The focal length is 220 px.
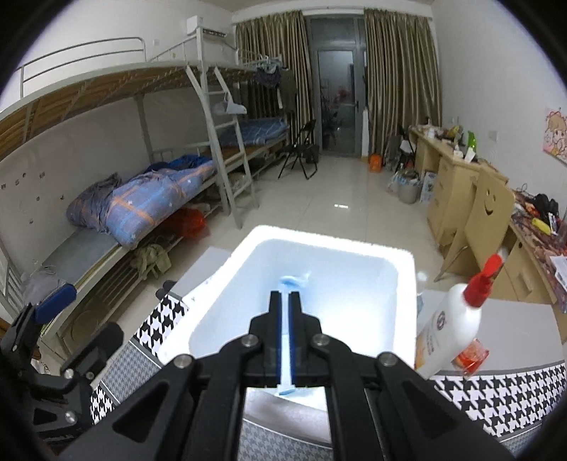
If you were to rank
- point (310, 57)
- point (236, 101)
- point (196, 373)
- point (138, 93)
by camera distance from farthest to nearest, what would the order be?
point (236, 101), point (310, 57), point (138, 93), point (196, 373)

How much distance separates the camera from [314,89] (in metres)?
2.911

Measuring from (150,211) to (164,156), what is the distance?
1445mm

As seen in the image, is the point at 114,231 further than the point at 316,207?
No

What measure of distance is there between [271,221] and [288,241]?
5.766 feet

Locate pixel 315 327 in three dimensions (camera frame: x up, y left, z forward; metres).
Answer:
(-0.039, -0.014, 0.092)

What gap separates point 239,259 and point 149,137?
2.531 m

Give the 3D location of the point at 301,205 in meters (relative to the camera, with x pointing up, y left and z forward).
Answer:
(0.367, -0.175, 2.176)

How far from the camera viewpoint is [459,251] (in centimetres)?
101.5

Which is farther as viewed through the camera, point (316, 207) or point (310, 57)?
point (310, 57)

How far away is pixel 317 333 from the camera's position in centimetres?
8.5

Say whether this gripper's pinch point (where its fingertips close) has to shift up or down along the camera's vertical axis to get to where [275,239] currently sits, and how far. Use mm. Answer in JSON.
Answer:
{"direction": "up", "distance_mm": 39}

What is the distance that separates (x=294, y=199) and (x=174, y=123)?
1.803 metres

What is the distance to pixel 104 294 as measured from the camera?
1193 millimetres

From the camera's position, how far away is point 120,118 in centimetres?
146.6

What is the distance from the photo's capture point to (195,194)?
5.126 feet

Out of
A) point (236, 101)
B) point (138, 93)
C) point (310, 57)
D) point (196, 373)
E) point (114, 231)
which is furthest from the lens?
point (236, 101)

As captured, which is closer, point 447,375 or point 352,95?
point 447,375

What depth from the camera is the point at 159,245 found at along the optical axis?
150.1 centimetres

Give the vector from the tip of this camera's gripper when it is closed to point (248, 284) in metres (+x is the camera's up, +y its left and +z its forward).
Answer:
(-0.006, 0.036, 0.082)

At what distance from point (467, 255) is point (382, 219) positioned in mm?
941

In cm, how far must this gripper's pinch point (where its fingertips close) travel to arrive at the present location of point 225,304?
7.5

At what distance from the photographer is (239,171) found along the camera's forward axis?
2440mm

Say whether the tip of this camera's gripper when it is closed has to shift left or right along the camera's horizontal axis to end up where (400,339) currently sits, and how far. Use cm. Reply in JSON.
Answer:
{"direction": "right", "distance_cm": 7.9}

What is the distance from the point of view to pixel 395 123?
104.00 inches

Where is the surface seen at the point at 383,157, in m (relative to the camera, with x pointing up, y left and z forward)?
(1.292, -1.534, 2.939)

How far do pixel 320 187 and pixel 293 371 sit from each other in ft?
8.346
